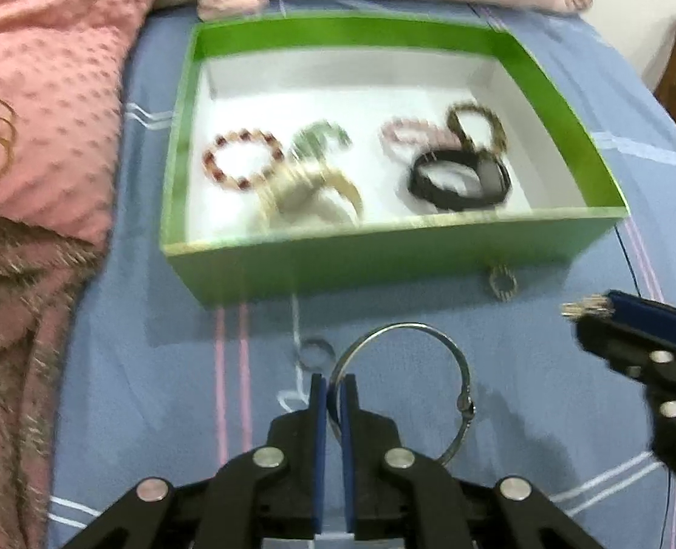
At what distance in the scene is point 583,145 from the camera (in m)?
0.223

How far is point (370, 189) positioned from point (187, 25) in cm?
33.1

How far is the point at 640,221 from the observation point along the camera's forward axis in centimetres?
28.6

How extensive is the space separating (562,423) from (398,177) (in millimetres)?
211

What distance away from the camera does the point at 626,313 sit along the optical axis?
13.6 centimetres

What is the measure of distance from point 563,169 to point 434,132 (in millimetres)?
111

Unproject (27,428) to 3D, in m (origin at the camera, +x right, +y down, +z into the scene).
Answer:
(-0.192, 0.093, 0.156)

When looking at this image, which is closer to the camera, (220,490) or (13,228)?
(220,490)

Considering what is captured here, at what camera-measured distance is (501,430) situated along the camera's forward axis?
7.92 inches

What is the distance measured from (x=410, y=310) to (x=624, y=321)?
0.129m

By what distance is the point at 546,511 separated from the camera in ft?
0.184

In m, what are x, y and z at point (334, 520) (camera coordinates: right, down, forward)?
(-0.001, 0.136, 0.175)

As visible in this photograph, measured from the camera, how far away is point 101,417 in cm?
18.4

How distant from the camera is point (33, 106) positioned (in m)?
0.164

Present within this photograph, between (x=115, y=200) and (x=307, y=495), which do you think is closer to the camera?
(x=307, y=495)

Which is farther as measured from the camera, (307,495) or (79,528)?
(79,528)

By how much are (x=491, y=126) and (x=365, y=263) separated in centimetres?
20.9

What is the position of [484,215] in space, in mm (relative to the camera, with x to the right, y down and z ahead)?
(73, -29, 174)

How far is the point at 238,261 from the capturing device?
175 millimetres

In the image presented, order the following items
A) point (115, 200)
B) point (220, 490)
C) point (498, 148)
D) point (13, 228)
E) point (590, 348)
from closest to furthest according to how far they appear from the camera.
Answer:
point (220, 490), point (590, 348), point (13, 228), point (115, 200), point (498, 148)

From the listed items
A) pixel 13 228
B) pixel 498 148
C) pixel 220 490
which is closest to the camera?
pixel 220 490

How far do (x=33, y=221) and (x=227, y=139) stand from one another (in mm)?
159

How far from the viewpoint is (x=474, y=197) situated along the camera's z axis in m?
0.240
